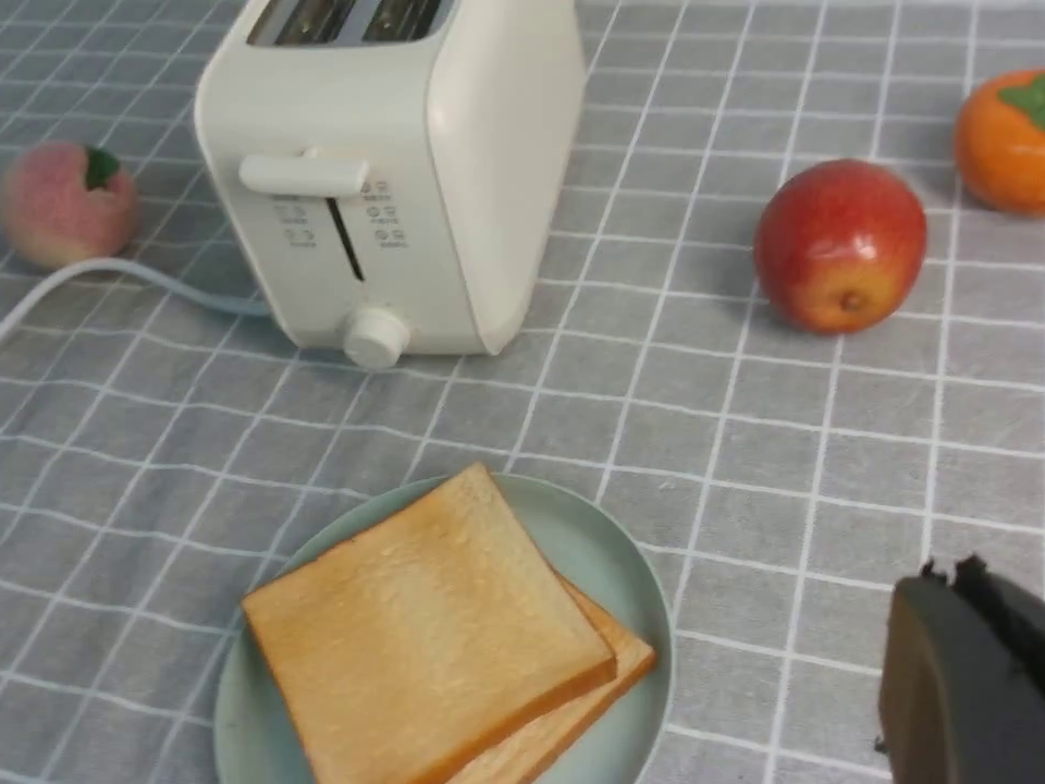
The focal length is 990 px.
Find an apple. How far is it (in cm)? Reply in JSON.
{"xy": [840, 232], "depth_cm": 44.9}
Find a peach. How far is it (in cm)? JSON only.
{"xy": [66, 194], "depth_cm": 57.7}
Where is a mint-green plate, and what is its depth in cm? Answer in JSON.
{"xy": [589, 548], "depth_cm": 43.2}
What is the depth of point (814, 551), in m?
0.428
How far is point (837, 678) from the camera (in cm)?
39.1
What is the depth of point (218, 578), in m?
0.467
